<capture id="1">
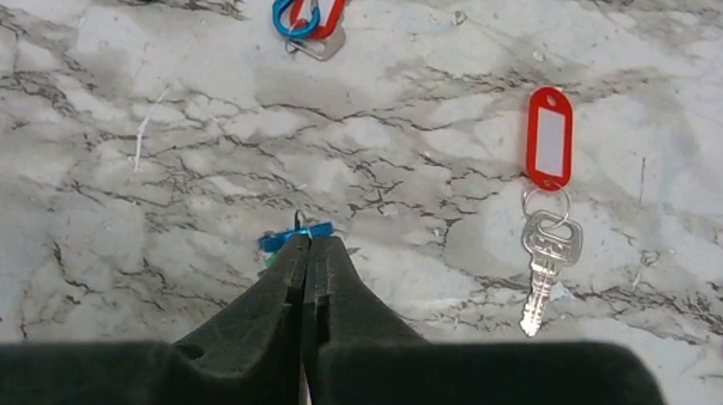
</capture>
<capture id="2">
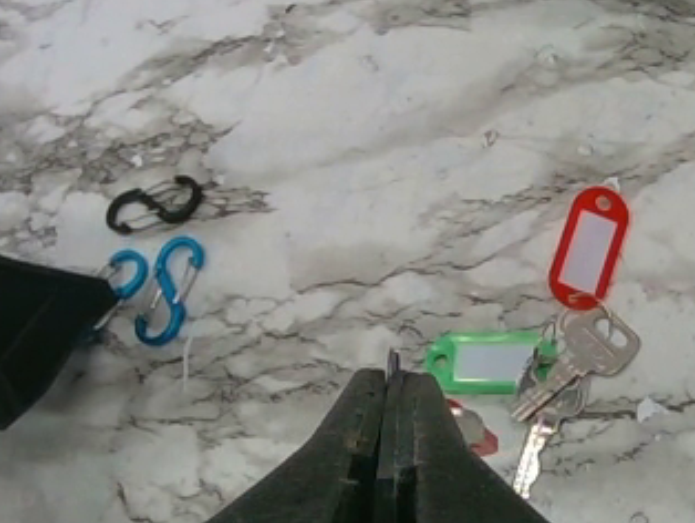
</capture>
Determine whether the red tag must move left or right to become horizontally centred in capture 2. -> Left.
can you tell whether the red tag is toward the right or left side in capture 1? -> Right.
